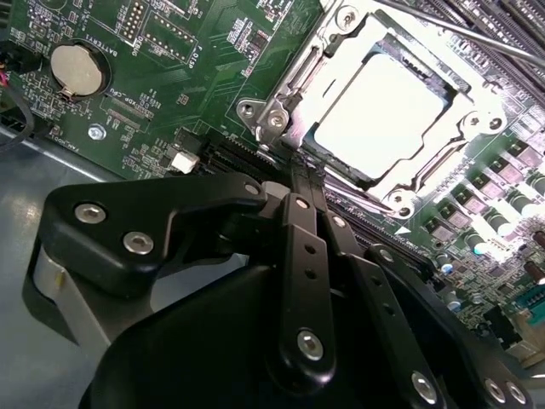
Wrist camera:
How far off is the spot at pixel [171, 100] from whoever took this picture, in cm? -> 14.5 cm
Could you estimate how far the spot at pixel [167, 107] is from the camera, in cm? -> 14.7 cm
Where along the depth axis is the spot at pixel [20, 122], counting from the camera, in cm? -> 14.1 cm
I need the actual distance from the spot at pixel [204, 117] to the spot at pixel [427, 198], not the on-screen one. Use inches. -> 4.5 in
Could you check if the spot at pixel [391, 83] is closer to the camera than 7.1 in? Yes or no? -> yes
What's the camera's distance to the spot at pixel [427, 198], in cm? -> 16.8 cm
